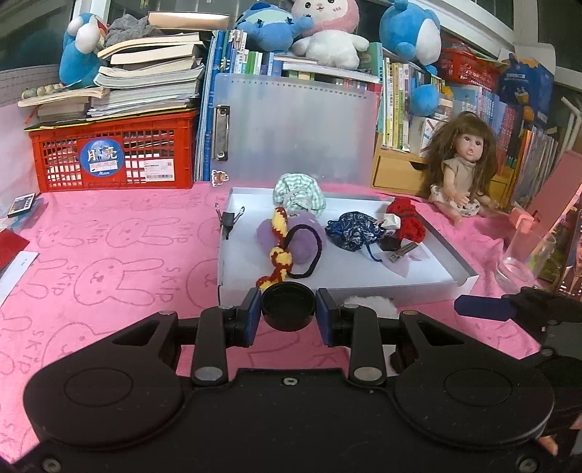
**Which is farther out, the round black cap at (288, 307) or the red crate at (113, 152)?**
red crate

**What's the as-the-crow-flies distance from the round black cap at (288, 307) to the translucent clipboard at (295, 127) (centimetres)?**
40.3

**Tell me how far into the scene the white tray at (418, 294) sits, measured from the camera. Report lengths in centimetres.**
25.9

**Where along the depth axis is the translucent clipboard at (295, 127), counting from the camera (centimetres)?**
48.1

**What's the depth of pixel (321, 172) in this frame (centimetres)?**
52.4

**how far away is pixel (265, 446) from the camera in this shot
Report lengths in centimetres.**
3.8

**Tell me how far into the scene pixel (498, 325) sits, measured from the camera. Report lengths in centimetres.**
24.3

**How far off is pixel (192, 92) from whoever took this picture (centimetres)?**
39.8

